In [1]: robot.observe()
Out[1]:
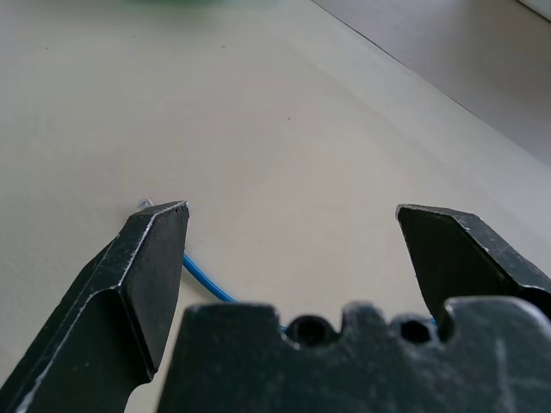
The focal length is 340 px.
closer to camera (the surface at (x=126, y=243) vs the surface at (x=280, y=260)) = surface at (x=126, y=243)
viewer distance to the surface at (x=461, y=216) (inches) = 3.1
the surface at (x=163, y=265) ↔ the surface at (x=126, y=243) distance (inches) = 0.5
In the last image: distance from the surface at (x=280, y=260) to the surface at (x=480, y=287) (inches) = 5.5
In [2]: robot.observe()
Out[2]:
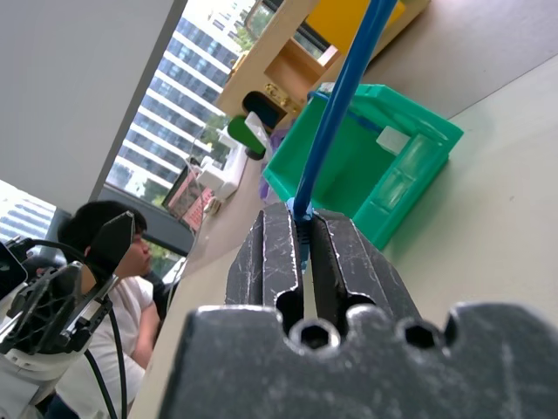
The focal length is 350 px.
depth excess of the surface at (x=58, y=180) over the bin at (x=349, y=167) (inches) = 29.9
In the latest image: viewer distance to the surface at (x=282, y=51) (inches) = 19.6
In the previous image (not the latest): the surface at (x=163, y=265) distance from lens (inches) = 3.0
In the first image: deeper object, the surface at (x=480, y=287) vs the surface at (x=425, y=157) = surface at (x=425, y=157)
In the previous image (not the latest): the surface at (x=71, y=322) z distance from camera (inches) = 2.1
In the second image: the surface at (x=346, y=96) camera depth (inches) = 3.1
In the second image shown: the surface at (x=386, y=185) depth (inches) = 9.8
